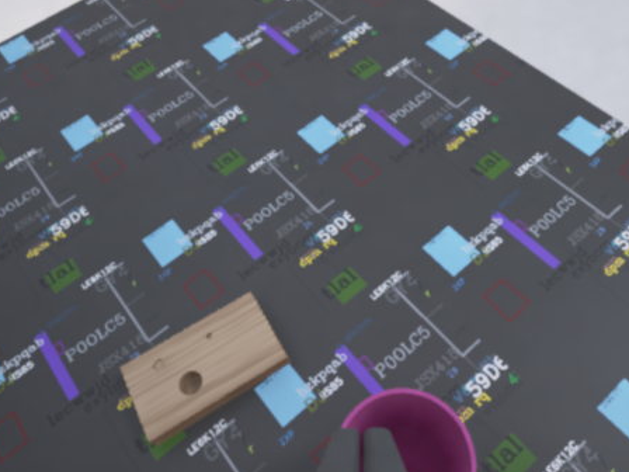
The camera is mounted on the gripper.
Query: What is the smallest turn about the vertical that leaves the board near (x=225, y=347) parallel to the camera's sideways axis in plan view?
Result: 29 deg.
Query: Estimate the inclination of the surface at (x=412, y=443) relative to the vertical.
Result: 90 deg.
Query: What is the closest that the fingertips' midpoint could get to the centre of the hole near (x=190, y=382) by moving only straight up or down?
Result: 14 centimetres.
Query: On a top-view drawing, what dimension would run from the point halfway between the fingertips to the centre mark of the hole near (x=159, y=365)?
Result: 16 centimetres.
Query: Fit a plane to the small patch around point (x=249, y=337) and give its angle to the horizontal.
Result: 0 deg.
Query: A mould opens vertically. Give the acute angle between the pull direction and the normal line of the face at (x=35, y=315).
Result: 0 deg.
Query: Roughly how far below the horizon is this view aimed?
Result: 59 deg.
